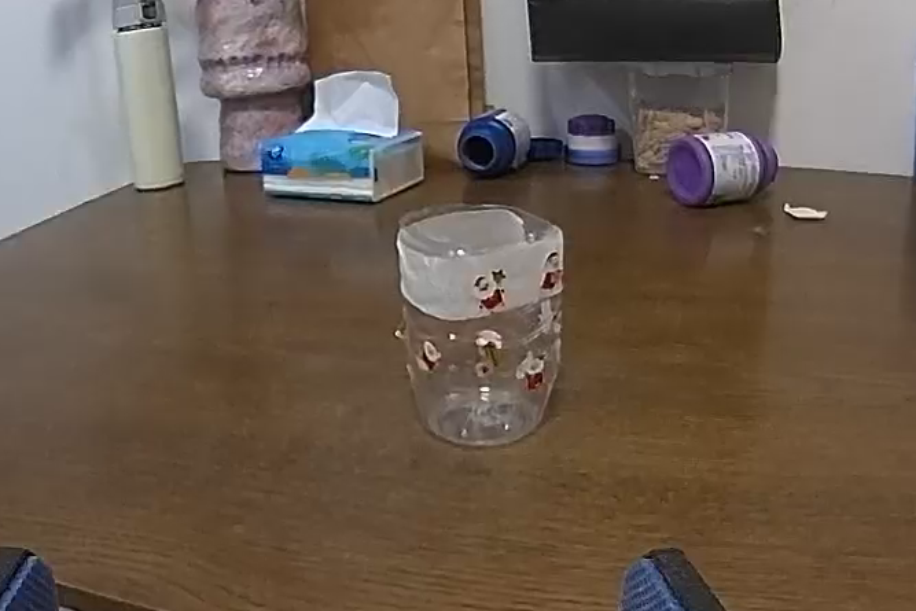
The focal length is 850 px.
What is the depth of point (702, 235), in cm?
61.9
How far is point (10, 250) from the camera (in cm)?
76.1
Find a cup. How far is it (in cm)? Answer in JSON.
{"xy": [477, 268], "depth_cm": 32.5}
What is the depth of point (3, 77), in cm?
122.9
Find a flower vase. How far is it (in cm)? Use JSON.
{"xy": [256, 70], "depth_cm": 93.8}
